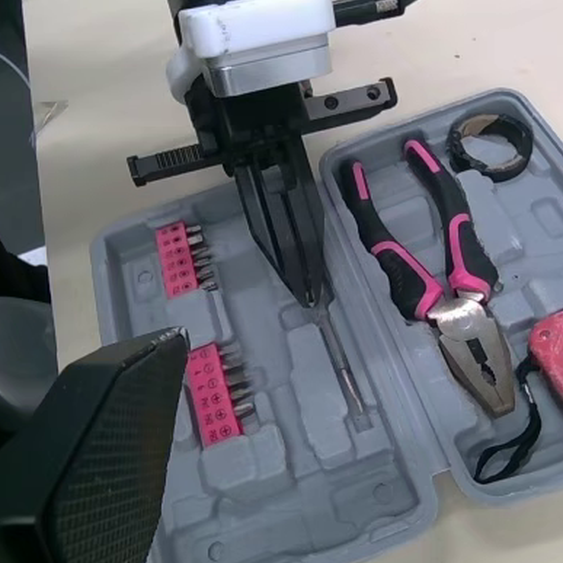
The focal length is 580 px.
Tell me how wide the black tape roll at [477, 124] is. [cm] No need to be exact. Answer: The real width of the black tape roll at [477, 124] is roughly 4 centimeters.
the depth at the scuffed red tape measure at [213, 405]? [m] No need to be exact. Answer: The scuffed red tape measure at [213, 405] lies at roughly 0.25 meters from the camera.
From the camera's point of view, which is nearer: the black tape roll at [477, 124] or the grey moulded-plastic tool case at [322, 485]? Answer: Checking the black tape roll at [477, 124] against the grey moulded-plastic tool case at [322, 485], the one with less depth is the grey moulded-plastic tool case.
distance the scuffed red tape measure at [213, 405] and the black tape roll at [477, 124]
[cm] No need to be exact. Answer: The scuffed red tape measure at [213, 405] and the black tape roll at [477, 124] sit about 20 centimeters from each other.
